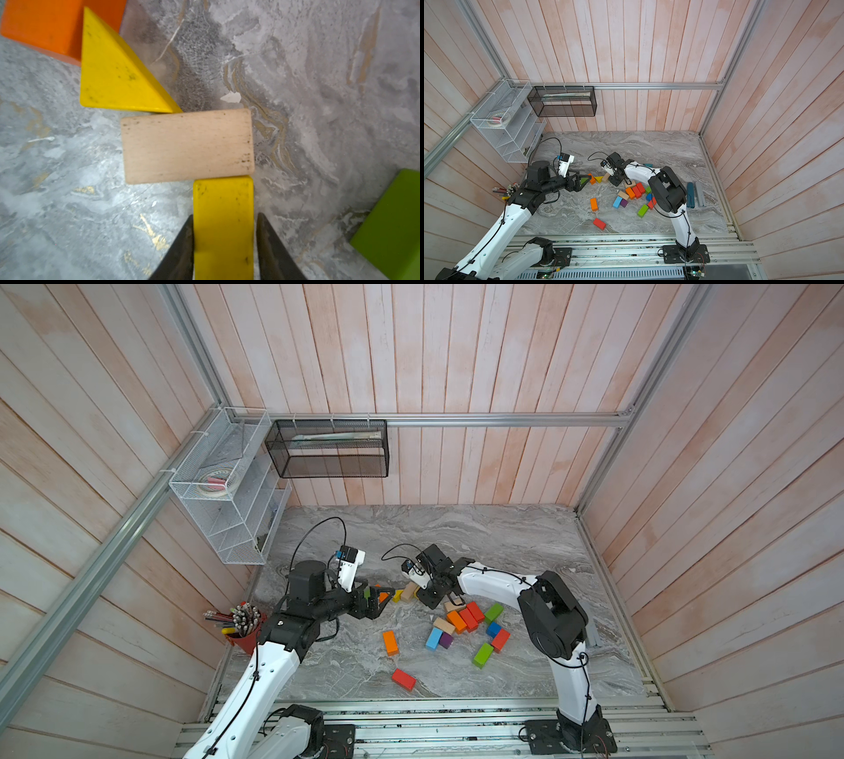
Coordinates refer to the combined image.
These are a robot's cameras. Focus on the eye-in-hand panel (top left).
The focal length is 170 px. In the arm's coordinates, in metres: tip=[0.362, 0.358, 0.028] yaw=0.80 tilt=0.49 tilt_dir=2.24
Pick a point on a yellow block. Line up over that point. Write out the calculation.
Yellow block: at (222, 202)
Going straight down, the gripper lands at: (228, 224)
Error right in the picture ≈ -0.005 m
Error up in the picture ≈ 0.019 m
Picture right, in the arm's axes = (cos(yaw), sin(yaw)) = (cos(0.80), sin(0.80)) = (0.697, 0.717)
Picture up, in the arm's axes = (-sin(yaw), cos(yaw)) = (-0.717, 0.697)
Move = error right × picture right + error up × picture up = -0.005 × (0.697, 0.717) + 0.019 × (-0.717, 0.697) = (-0.017, 0.010) m
Goal = tip + move = (0.362, 0.358) + (-0.017, 0.010) = (0.345, 0.368) m
Length of the move = √((-0.017)² + 0.010²) = 0.01972 m
Lined up before the move (within 0.02 m)? 0.01972 < 0.02, so yes
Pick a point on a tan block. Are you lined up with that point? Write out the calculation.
Tan block: at (188, 146)
Going straight down, the gripper lands at: (228, 224)
Error right in the picture ≈ -0.021 m
Error up in the picture ≈ 0.043 m
Picture right, in the arm's axes = (cos(yaw), sin(yaw)) = (cos(0.80), sin(0.80)) = (0.697, 0.717)
Picture up, in the arm's axes = (-sin(yaw), cos(yaw)) = (-0.717, 0.697)
Move = error right × picture right + error up × picture up = -0.021 × (0.697, 0.717) + 0.043 × (-0.717, 0.697) = (-0.045, 0.015) m
Goal = tip + move = (0.362, 0.358) + (-0.045, 0.015) = (0.317, 0.373) m
Length of the move = √((-0.045)² + 0.015²) = 0.047 m
Lined up (within 0.02 m)? 0.047 ≥ 0.02, so no
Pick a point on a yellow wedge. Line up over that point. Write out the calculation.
Yellow wedge: at (113, 78)
Going straight down, the gripper lands at: (228, 224)
Error right in the picture ≈ -0.053 m
Error up in the picture ≈ 0.070 m
Picture right, in the arm's axes = (cos(yaw), sin(yaw)) = (cos(0.80), sin(0.80)) = (0.697, 0.717)
Picture up, in the arm's axes = (-sin(yaw), cos(yaw)) = (-0.717, 0.697)
Move = error right × picture right + error up × picture up = -0.053 × (0.697, 0.717) + 0.070 × (-0.717, 0.697) = (-0.087, 0.011) m
Goal = tip + move = (0.362, 0.358) + (-0.087, 0.011) = (0.275, 0.369) m
Length of the move = √((-0.087)² + 0.011²) = 0.088 m
Lined up before the move (within 0.02 m)? 0.088 ≥ 0.02, so no
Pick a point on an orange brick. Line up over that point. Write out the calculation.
Orange brick: at (44, 14)
Going straight down, the gripper lands at: (228, 224)
Error right in the picture ≈ -0.081 m
Error up in the picture ≈ 0.095 m
Picture right, in the arm's axes = (cos(yaw), sin(yaw)) = (cos(0.80), sin(0.80)) = (0.697, 0.717)
Picture up, in the arm's axes = (-sin(yaw), cos(yaw)) = (-0.717, 0.697)
Move = error right × picture right + error up × picture up = -0.081 × (0.697, 0.717) + 0.095 × (-0.717, 0.697) = (-0.125, 0.008) m
Goal = tip + move = (0.362, 0.358) + (-0.125, 0.008) = (0.237, 0.366) m
Length of the move = √((-0.125)² + 0.008²) = 0.125 m
Lined up before the move (within 0.02 m)? 0.125 ≥ 0.02, so no
